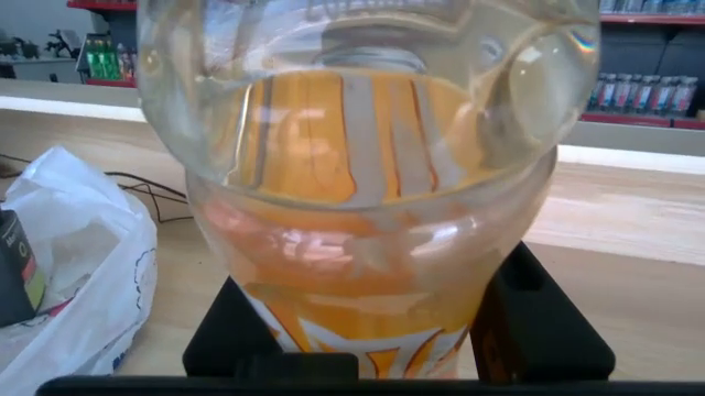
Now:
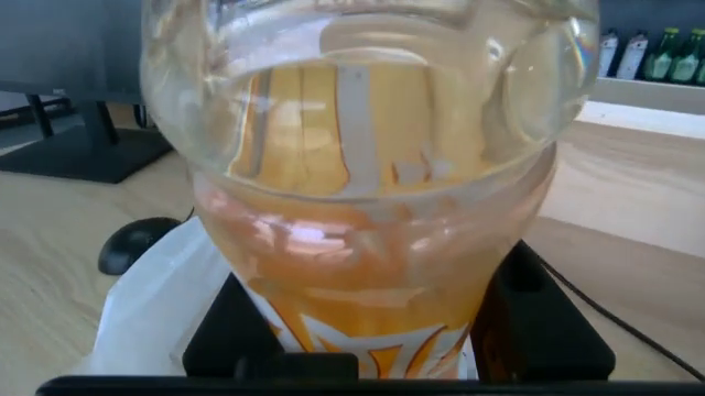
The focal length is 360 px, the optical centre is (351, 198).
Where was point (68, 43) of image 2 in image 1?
out of view
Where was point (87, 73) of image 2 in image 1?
out of view
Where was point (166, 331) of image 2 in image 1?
out of view
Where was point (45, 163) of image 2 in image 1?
out of view
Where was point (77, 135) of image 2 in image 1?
out of view
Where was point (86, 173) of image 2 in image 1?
out of view
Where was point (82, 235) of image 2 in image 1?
out of view
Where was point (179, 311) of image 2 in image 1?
out of view
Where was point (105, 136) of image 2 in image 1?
out of view
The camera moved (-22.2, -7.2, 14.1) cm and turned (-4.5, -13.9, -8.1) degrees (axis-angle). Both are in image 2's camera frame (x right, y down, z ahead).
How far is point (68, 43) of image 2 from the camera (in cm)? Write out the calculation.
Match in image 1: out of view, so can't triangulate
Depth by eye ~ 50.1 cm
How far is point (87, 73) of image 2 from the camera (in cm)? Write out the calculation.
Match in image 1: out of view, so can't triangulate
Depth by eye ~ 51.8 cm
